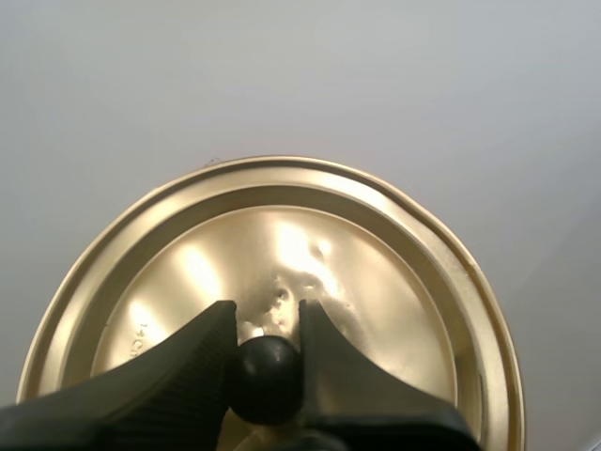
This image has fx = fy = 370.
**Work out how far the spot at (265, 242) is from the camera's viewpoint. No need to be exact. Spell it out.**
six inches

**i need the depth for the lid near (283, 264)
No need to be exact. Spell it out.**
six inches

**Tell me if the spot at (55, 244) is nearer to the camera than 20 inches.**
yep

